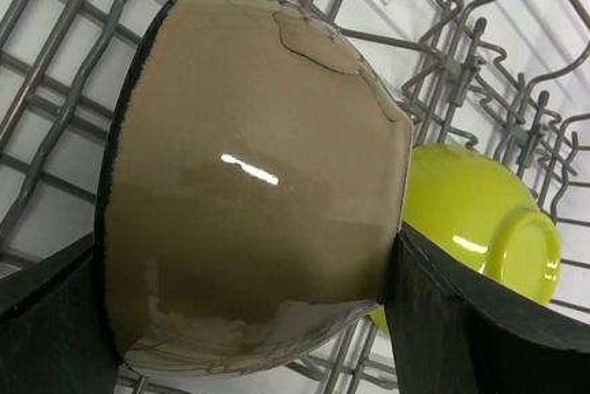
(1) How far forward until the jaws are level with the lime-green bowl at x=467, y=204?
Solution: 6.2 centimetres
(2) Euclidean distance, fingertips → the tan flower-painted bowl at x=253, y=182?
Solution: 4.7 centimetres
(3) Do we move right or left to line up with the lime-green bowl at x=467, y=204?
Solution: right
